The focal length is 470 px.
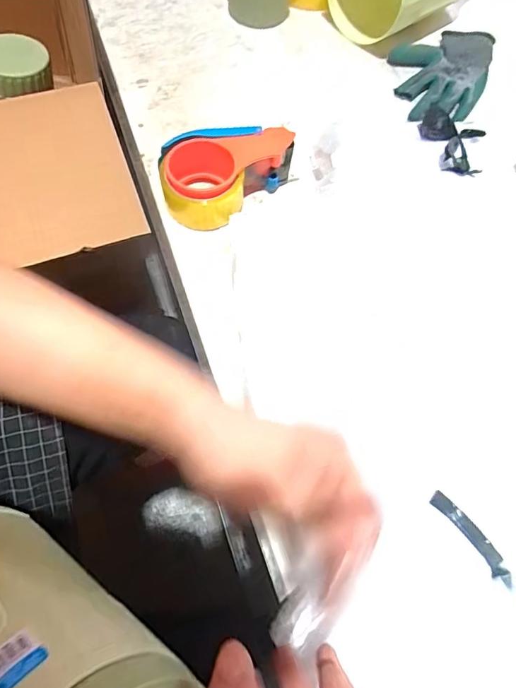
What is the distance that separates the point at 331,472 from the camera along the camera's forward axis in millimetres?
261

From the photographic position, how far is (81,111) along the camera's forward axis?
0.585 m

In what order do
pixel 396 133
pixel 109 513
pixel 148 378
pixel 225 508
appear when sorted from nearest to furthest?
pixel 148 378 < pixel 396 133 < pixel 225 508 < pixel 109 513

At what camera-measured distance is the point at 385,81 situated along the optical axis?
67.5 centimetres

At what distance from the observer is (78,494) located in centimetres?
101.4

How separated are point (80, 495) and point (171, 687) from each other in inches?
34.52

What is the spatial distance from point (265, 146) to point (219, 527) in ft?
2.588

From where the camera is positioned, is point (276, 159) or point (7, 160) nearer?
point (276, 159)

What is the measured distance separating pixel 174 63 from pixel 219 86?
0.275 feet

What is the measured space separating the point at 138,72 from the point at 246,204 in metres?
0.271

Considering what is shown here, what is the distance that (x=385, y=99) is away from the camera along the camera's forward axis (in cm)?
65.8

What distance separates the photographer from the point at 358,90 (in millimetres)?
653

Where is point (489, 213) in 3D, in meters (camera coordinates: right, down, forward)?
(0.256, -0.147, 0.538)

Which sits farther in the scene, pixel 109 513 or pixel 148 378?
pixel 109 513

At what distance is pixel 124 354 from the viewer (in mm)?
287

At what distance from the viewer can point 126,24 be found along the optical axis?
26.12 inches

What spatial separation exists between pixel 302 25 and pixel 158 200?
0.408 m

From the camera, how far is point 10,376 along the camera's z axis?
11.56 inches

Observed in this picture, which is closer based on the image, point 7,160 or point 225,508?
point 7,160

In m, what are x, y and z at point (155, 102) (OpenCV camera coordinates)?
(-0.139, -0.328, 0.608)

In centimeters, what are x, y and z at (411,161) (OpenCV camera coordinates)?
(17.9, -21.5, 55.5)

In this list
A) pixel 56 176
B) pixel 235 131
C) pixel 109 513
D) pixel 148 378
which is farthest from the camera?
pixel 109 513

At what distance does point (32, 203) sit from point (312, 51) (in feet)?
1.582
